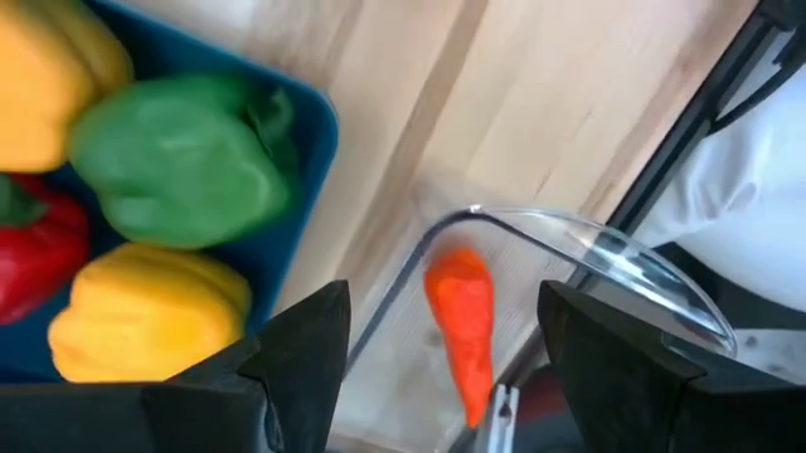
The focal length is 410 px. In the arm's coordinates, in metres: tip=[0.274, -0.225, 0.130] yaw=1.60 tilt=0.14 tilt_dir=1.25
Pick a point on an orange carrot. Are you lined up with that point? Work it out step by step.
Orange carrot: at (462, 330)
Spot straight below the gripper: (393, 172)
Offset right in the picture ≈ 0.038 m
Offset up in the picture ≈ -0.095 m
Picture right, in the arm's axes = (cos(yaw), sin(yaw)) = (cos(1.60), sin(1.60)) = (-0.029, 1.000)
Picture up, in the arm's axes = (-sin(yaw), cos(yaw)) = (-1.000, -0.029)
Move = offset right * picture right + offset up * picture up = 0.038 * (-0.029, 1.000) + (-0.095) * (-1.000, -0.029) = (0.094, 0.041) m
Goal = tip + move = (0.274, -0.225) + (0.094, 0.041) = (0.368, -0.184) m
Distance to move = sqrt(0.094^2 + 0.041^2) = 0.103 m
Lined up (within 0.02 m)? 0.103 >= 0.02, so no
